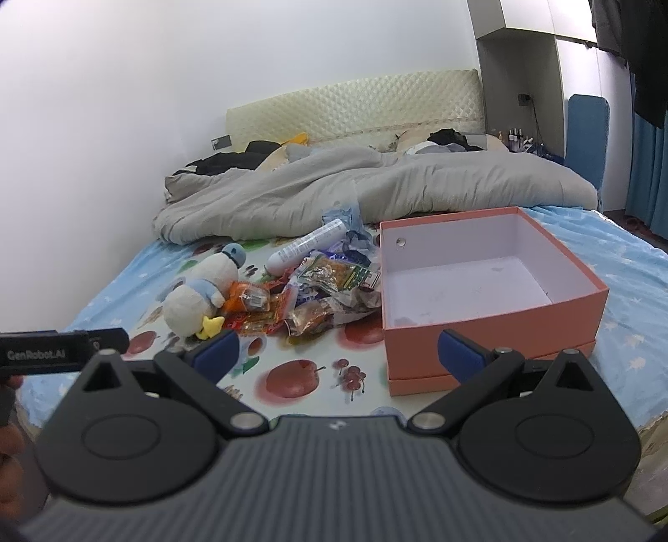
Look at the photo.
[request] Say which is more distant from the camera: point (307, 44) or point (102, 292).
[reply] point (307, 44)
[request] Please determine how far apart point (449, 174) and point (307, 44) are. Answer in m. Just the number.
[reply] 1.68
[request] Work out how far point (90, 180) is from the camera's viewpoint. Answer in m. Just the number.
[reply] 1.24
